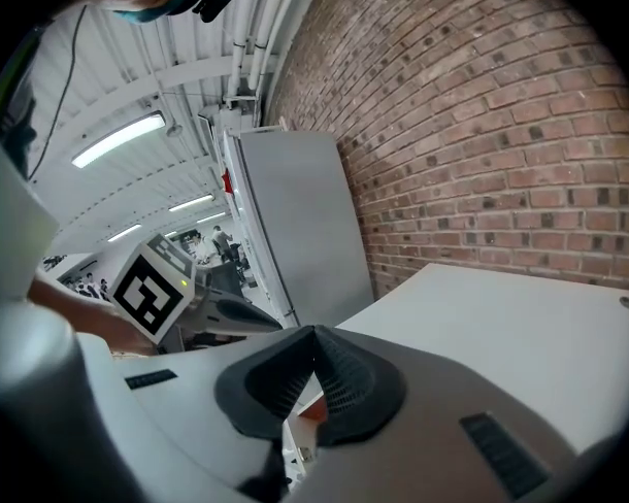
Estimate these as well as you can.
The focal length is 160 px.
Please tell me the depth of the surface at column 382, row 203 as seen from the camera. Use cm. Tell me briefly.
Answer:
Estimated at 73.7 centimeters.
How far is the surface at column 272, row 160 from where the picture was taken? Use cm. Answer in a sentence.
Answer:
The camera is 62.4 centimeters from the surface at column 272, row 160.
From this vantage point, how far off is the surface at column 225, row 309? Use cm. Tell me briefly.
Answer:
Around 17.8 centimeters.
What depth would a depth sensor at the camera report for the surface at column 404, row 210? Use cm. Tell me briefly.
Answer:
63.5 centimeters, roughly.
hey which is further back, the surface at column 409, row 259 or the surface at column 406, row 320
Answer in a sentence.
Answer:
I'd go with the surface at column 409, row 259.
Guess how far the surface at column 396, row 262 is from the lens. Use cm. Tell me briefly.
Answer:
Looks like 78.0 centimeters.
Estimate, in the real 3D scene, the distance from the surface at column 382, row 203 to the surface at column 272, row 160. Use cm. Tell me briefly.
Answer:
About 56.2 centimeters, straight-line.
